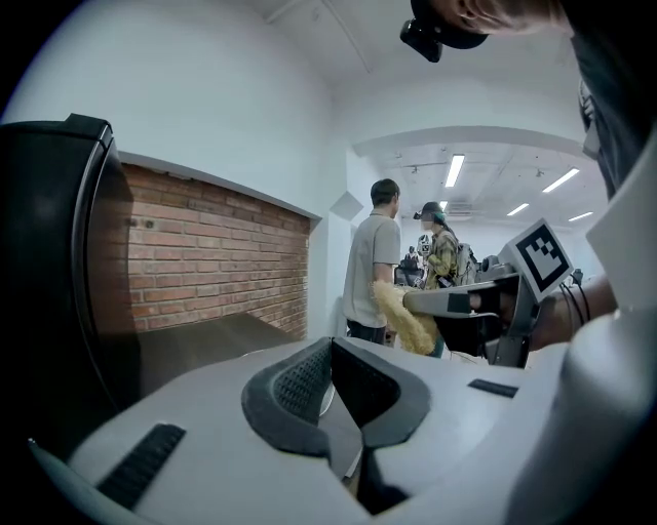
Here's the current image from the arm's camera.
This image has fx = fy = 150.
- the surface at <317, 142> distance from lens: 114.0 centimetres.
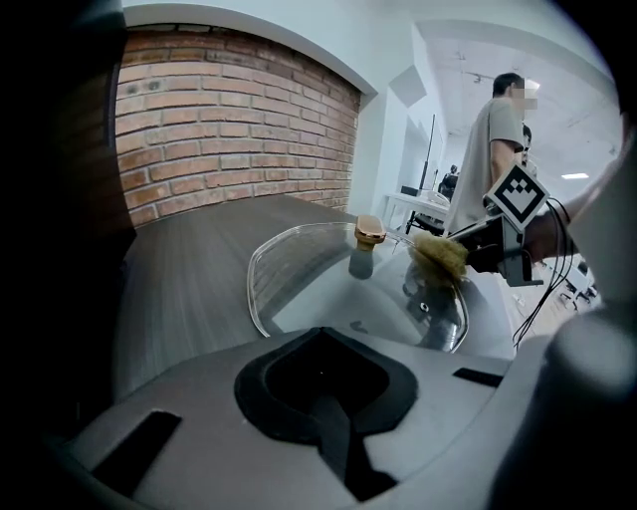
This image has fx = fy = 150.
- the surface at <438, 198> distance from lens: 116.6 centimetres.
